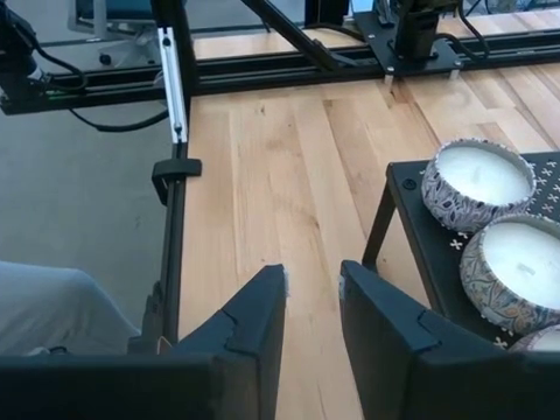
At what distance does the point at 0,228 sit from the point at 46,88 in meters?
1.033

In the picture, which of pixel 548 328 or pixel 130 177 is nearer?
pixel 548 328

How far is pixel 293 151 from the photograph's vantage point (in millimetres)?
501

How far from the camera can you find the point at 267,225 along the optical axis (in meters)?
0.423

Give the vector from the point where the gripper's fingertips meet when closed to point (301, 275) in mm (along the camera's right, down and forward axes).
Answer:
(11, 47, 272)

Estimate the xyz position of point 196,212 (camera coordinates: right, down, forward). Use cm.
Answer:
(-9.6, 0.3, 43.9)

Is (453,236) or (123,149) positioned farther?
(123,149)

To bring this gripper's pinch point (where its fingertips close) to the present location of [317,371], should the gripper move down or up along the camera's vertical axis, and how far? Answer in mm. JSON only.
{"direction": "down", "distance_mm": 119}

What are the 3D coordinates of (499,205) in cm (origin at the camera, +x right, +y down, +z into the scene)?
(12.3, -0.2, 21.1)

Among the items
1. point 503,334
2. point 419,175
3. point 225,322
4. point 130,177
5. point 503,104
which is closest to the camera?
point 225,322

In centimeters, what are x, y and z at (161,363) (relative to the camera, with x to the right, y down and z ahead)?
(-1.1, 1.4, 3.5)

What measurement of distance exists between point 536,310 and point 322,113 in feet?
1.395

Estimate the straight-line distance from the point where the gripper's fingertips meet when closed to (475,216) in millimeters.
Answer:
153

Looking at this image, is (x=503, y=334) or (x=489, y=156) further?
(x=489, y=156)

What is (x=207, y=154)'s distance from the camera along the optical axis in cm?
50.3

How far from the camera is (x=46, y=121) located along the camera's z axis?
1.757 m

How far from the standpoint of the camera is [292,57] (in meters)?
0.620

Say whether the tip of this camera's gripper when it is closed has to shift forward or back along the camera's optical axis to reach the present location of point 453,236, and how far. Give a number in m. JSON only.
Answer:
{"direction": "forward", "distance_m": 0.132}

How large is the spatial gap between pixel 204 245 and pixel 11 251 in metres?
1.225

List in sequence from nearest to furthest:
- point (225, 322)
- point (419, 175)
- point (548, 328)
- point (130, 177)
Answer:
point (225, 322) → point (548, 328) → point (419, 175) → point (130, 177)

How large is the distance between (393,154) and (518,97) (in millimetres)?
242

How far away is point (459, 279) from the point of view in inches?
8.71

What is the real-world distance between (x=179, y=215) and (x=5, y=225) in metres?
1.286

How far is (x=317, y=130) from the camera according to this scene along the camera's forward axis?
529 millimetres

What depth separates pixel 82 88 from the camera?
1.970ft

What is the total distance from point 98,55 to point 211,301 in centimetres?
206.6

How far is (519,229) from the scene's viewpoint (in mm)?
207
